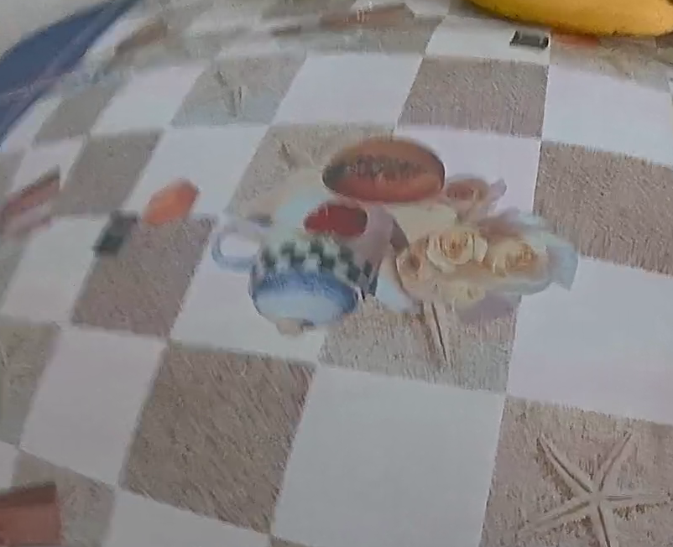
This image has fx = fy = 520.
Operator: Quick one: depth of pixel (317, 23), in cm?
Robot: 31.7cm.
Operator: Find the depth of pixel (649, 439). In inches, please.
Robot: 5.4in.
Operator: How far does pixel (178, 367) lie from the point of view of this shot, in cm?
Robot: 19.2cm.
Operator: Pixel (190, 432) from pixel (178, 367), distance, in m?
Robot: 0.028m.
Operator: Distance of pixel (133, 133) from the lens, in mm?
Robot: 289mm.
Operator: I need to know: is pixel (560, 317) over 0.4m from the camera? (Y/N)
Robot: N.
